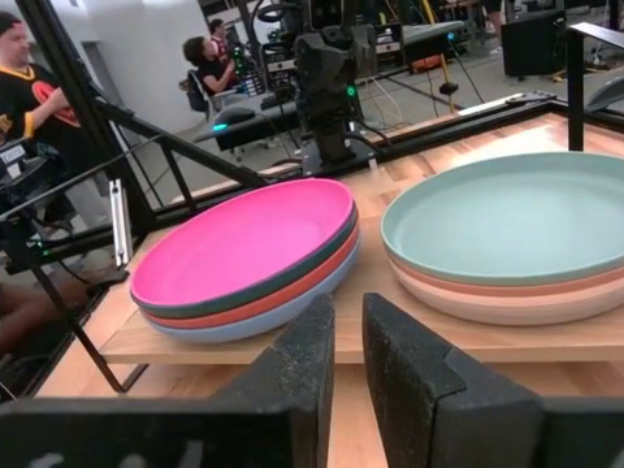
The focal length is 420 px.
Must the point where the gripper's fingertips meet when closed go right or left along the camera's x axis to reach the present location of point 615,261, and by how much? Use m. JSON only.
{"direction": "right", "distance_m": 0.144}

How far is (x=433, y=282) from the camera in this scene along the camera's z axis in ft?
0.828

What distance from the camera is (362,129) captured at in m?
0.779

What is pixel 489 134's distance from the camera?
690mm

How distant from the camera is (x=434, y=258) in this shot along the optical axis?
31.1 cm

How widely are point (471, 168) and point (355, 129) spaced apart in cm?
38.0

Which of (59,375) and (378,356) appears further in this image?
(59,375)

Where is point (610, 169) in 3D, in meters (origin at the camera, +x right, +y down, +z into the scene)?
(0.218, -0.047, 0.306)

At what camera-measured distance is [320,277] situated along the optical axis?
0.295m

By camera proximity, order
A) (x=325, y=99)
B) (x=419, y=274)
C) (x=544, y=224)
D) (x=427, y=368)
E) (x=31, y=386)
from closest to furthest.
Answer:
(x=427, y=368) → (x=419, y=274) → (x=544, y=224) → (x=31, y=386) → (x=325, y=99)

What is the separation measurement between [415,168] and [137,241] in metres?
0.480

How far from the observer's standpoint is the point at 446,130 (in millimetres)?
725

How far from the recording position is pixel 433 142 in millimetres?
713

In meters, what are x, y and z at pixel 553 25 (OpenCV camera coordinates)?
(1.868, -1.615, 3.251)

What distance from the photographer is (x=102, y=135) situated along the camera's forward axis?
0.655 m

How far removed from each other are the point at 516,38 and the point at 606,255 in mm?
3805

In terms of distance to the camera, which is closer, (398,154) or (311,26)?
(311,26)

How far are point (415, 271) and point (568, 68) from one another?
215mm

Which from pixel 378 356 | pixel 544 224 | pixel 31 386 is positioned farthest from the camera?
pixel 31 386

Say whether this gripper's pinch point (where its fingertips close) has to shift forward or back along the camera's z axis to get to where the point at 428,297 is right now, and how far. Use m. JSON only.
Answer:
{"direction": "forward", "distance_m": 0.156}

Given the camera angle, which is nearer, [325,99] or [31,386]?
[31,386]

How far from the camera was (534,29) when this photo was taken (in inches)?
130.07

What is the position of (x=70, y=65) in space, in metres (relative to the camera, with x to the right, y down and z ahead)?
(-0.353, -0.246, 0.618)

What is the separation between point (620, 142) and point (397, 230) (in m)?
0.391

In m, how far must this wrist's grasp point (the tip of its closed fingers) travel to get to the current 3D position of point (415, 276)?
0.165

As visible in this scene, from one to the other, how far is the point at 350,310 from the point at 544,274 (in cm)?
13.5

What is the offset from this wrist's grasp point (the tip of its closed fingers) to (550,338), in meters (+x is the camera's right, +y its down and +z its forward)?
(0.121, 0.038, 0.122)
